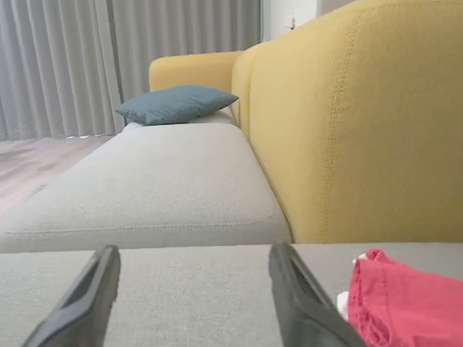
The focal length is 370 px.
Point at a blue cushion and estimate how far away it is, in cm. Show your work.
Position in the image: (167, 107)
Edge pixels: (124, 117), (229, 93)
Span in the image = sqrt((229 - 124)^2 + (117 - 93)^2) = 108 px
Actual span: about 52.1 cm
Distance from the camera = focal length * actual span / span in the image = 370 * 52.1 / 108 = 178.5 cm
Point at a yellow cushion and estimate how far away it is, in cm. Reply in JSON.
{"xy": [394, 92], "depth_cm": 48.6}
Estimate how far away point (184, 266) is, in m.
0.422
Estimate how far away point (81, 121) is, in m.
3.812
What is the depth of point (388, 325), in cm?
23.5
